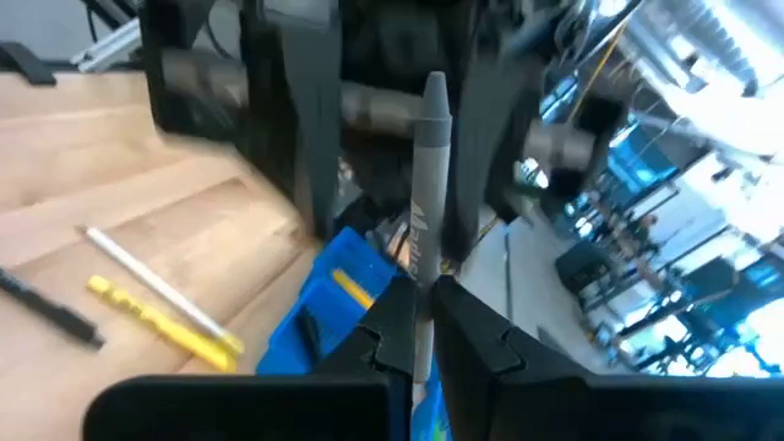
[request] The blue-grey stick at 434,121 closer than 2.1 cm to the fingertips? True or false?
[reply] false
